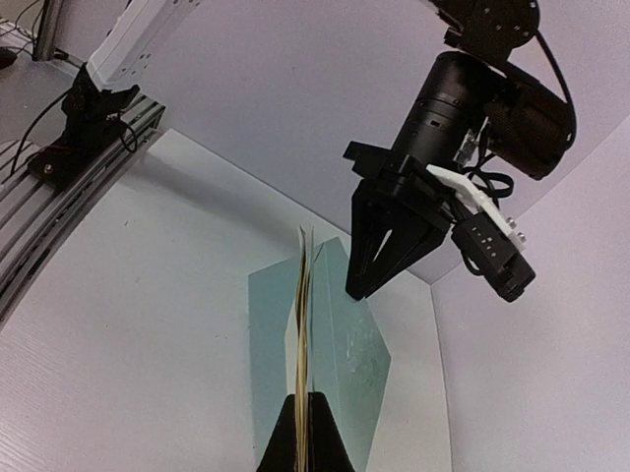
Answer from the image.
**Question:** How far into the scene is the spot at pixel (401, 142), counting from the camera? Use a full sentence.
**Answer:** Measured from the camera, the spot at pixel (401, 142) is 9.2 in away.

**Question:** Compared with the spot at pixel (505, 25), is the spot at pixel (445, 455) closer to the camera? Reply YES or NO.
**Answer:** NO

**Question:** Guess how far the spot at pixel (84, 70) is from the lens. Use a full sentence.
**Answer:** Looking through the camera, the spot at pixel (84, 70) is about 12.8 in away.

